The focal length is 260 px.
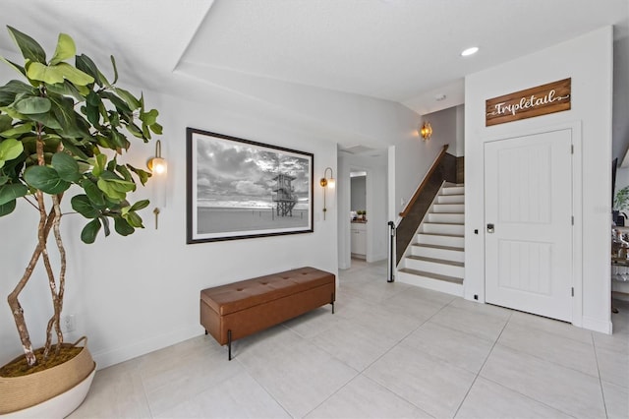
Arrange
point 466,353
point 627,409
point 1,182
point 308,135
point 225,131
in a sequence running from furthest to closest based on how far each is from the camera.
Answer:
point 308,135 → point 225,131 → point 466,353 → point 627,409 → point 1,182

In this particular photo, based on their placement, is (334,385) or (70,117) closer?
(70,117)

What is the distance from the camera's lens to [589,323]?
2.69 m

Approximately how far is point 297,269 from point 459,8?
10.4 ft

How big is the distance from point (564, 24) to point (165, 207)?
4.23 meters

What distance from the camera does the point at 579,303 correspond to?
9.02 feet

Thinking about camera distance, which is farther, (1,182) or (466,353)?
(466,353)

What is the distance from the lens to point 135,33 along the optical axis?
163cm

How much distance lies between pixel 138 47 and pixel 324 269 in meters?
3.30

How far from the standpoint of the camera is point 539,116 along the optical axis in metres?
3.01

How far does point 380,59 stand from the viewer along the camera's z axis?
2660 millimetres

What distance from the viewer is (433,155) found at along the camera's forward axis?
581 centimetres

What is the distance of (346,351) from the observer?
92.3 inches

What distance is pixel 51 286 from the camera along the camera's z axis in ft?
5.38

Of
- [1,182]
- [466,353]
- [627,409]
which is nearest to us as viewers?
[1,182]

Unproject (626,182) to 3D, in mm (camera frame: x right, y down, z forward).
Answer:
(4898, -424, 4016)

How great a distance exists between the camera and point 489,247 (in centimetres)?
336

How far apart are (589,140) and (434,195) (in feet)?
9.66

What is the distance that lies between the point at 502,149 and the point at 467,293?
6.47ft

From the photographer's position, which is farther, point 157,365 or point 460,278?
point 460,278

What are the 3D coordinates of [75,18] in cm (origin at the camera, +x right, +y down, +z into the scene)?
(-139, -111, 148)

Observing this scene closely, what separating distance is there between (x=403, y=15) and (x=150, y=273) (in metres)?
3.13

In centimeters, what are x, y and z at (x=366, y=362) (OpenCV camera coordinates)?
(44, 130, 218)
